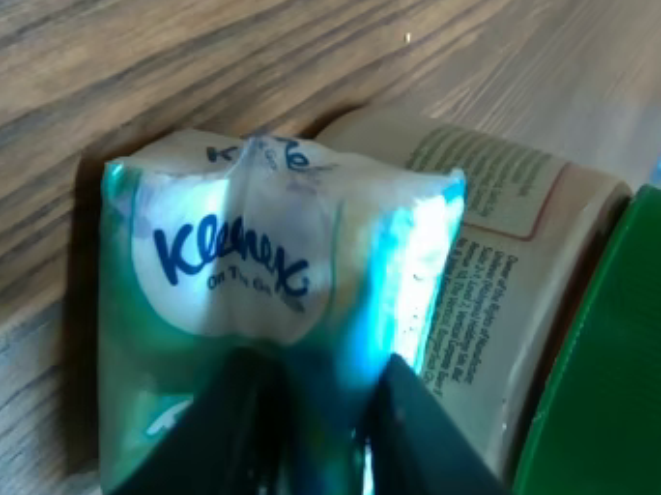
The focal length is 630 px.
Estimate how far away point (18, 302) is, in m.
0.091
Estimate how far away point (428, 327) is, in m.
0.092
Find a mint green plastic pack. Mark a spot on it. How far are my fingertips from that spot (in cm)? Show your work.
Where the fingertips would meet: pixel (312, 380), depth ≈ 9.5 cm
Mint green plastic pack: pixel (275, 236), depth ≈ 8.1 cm
Forward = object depth - fingertip depth = 8.1 - 9.5 = -1.4 cm
Right of the fingertips ≈ -0.5 cm
Down from the fingertips ≈ -2.4 cm
Total distance = √(forward² + right² + down²) = √((-1.4)² + (-0.5)² + (-2.4)²) = 2.8 cm
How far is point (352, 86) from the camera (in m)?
0.145
